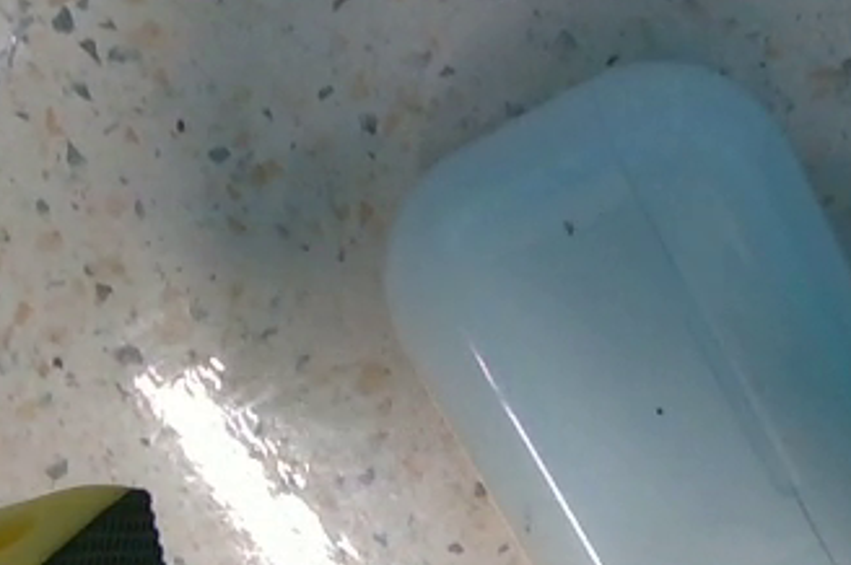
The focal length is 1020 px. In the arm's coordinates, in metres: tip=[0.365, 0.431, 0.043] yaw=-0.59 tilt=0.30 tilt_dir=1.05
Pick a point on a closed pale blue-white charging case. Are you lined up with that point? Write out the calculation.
Closed pale blue-white charging case: at (662, 356)
Where the gripper would land: (578, 487)
Error right in the image ≈ 0.009 m
Error up in the image ≈ 0.014 m
Image right, in the arm's axes = (cos(yaw), sin(yaw)) = (cos(-0.59), sin(-0.59)) = (0.831, -0.556)
Image up, in the arm's axes = (-sin(yaw), cos(yaw)) = (0.556, 0.831)
Move = error right * image right + error up * image up = 0.009 * (0.831, -0.556) + 0.014 * (0.556, 0.831) = (0.015, 0.007) m
Target = tip + move = (0.365, 0.431) + (0.015, 0.007) = (0.380, 0.438) m
Distance to move = sqrt(0.015^2 + 0.007^2) = 0.017 m
Lined up (within 0.02 m)? 0.017 < 0.02, so yes
